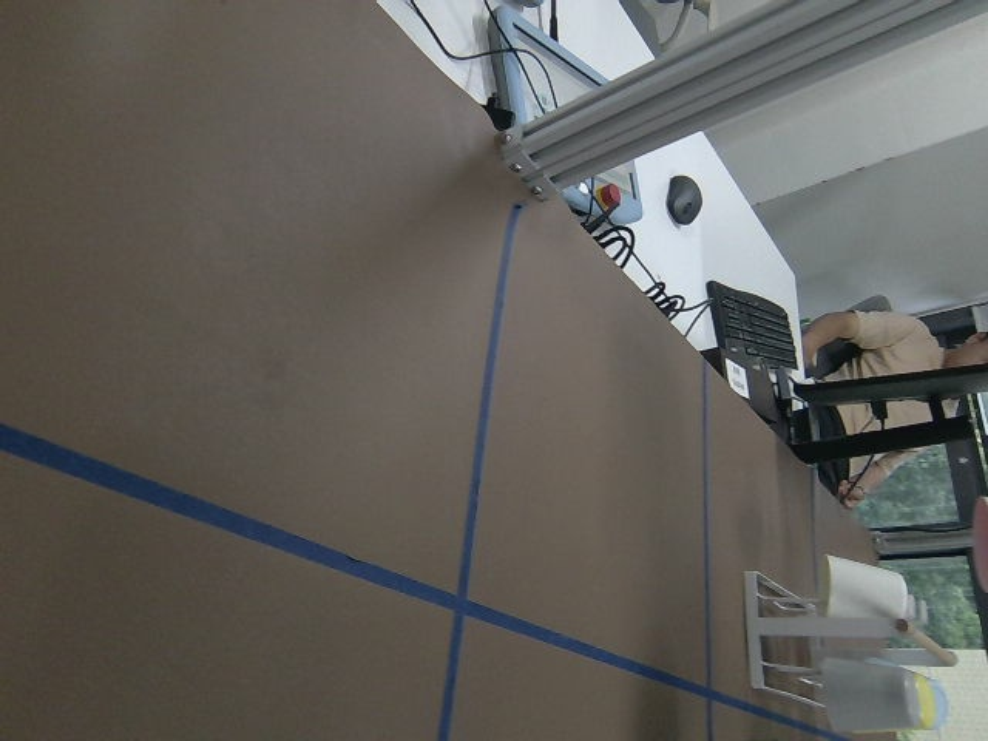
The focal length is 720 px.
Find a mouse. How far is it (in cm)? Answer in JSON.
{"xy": [684, 201], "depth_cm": 122.2}
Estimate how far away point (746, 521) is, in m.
0.923
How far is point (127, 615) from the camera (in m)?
0.314
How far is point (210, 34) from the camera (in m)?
0.415
